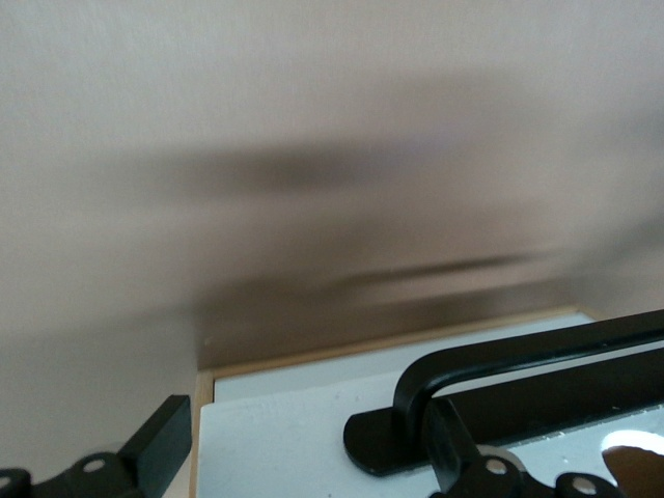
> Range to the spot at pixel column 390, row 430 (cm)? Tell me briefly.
19.3 cm from the camera.
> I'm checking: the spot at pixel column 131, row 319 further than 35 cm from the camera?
nope
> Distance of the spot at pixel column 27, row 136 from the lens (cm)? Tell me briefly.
Around 21.7 cm.
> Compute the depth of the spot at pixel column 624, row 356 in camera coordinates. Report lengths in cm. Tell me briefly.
Depth: 23.1 cm.
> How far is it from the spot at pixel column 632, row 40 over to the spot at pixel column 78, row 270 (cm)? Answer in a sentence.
My estimate is 42.3 cm.
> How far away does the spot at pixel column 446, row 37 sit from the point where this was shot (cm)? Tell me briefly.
Estimated at 26.1 cm.
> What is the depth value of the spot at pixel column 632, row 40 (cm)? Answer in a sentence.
That's 30.1 cm.
